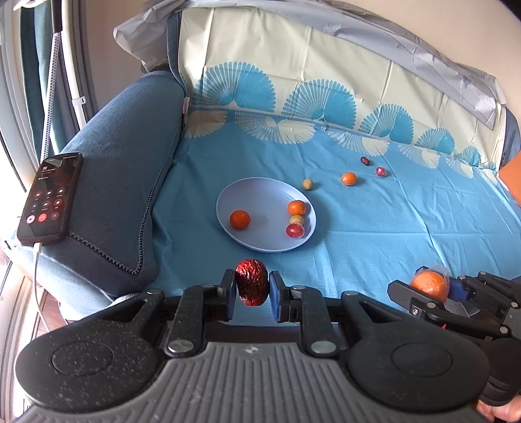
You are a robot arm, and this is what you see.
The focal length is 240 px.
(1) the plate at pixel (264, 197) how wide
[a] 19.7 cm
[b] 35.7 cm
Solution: [a] 19.7 cm
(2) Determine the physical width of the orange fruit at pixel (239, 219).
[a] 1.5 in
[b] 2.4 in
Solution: [a] 1.5 in
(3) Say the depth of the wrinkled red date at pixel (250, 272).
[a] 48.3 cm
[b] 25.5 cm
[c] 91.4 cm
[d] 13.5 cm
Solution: [d] 13.5 cm
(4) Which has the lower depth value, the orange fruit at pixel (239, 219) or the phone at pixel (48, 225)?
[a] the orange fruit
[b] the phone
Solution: [b] the phone
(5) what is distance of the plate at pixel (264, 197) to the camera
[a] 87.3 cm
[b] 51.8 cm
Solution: [b] 51.8 cm
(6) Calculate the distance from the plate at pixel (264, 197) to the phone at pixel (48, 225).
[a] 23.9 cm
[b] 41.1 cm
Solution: [b] 41.1 cm
